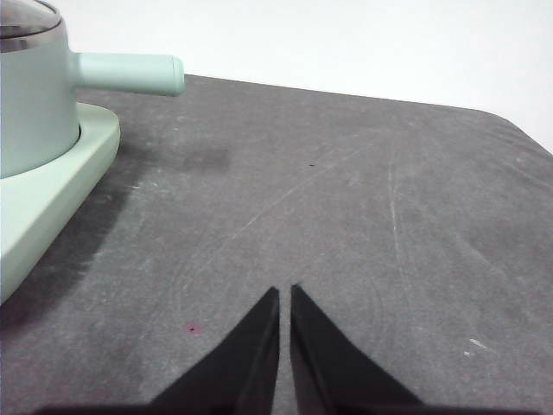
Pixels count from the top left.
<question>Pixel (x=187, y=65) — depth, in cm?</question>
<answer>around 67.8 cm</answer>
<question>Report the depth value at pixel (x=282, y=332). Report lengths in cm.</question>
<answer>around 25.5 cm</answer>
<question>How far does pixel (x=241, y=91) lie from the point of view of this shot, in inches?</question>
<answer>around 25.2 in</answer>
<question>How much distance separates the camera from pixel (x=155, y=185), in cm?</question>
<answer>around 37.8 cm</answer>
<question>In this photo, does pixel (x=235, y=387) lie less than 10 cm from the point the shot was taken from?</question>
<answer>yes</answer>
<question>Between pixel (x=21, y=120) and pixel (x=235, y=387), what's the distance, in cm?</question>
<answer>around 26.1 cm</answer>
